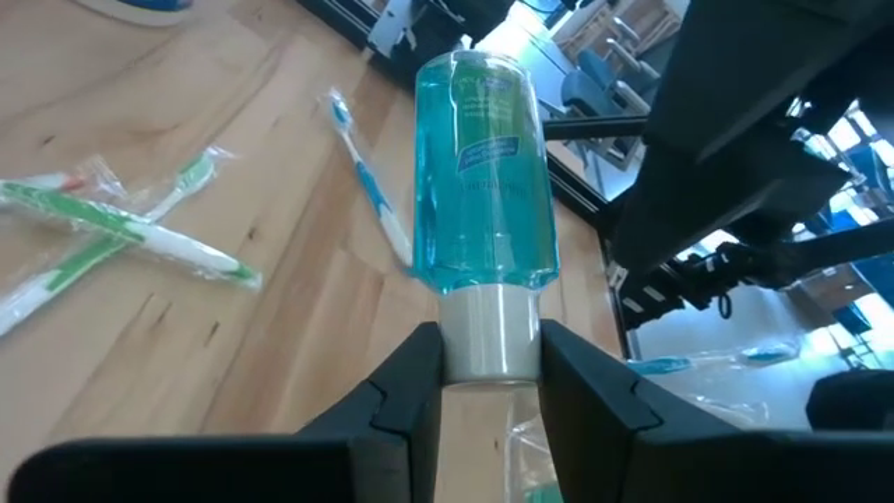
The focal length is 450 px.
<question>After trading the spots of the short teal bottle located at (485, 253) and the green-bristled toothbrush located at (38, 291), which way would the short teal bottle located at (485, 253) have moved in the picture, left or right?</question>
<answer>Left.</answer>
<question>If motion from the short teal bottle located at (485, 253)'s position to the green-bristled toothbrush located at (38, 291)'s position continued one more equal step, would it end up to the right or left of the green-bristled toothbrush located at (38, 291)?</question>
<answer>Left.</answer>
